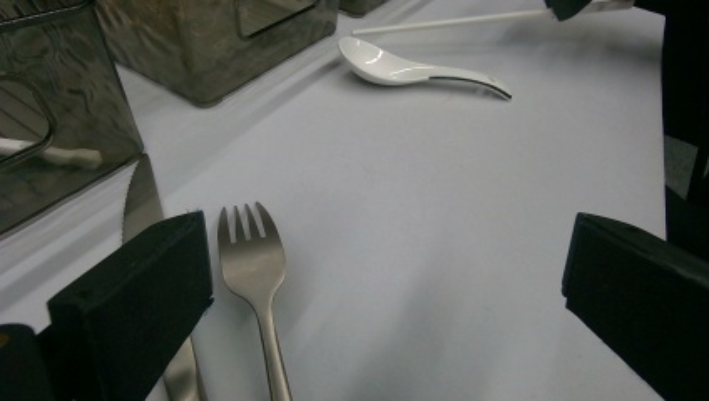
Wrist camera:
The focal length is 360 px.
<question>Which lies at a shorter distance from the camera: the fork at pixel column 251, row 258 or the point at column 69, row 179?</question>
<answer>The fork at pixel column 251, row 258</answer>
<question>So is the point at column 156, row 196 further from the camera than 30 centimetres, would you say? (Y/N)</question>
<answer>N</answer>
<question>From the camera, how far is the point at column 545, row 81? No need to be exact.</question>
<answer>31 centimetres</answer>
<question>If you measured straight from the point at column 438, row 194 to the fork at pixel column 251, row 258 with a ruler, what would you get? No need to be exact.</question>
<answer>11 centimetres</answer>
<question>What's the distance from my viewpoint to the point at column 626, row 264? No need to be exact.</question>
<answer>7 centimetres</answer>
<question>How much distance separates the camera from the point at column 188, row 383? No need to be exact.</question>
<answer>12 centimetres</answer>
